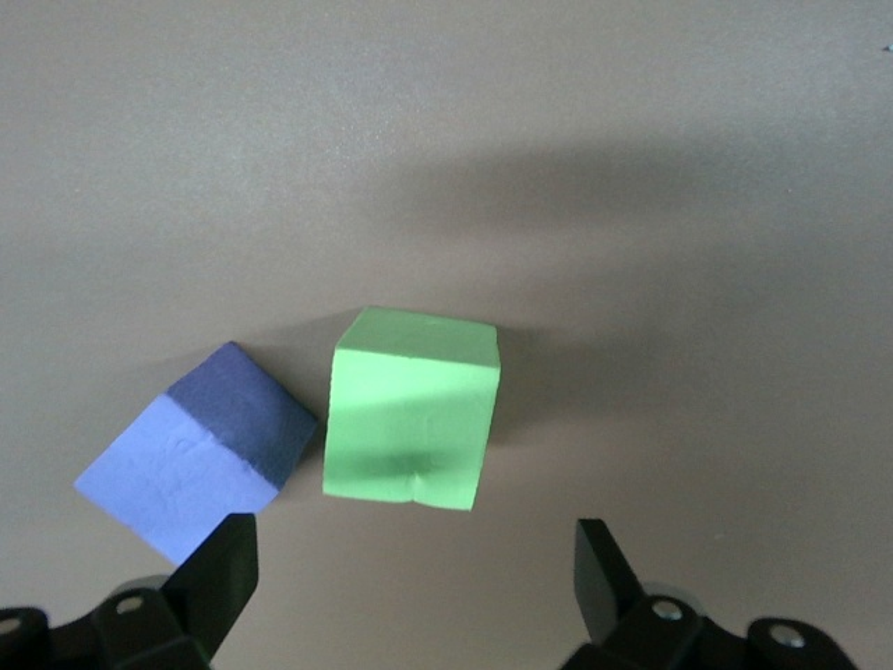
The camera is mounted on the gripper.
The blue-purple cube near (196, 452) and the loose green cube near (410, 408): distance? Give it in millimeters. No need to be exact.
85mm
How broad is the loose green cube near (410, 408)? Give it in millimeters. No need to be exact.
59mm
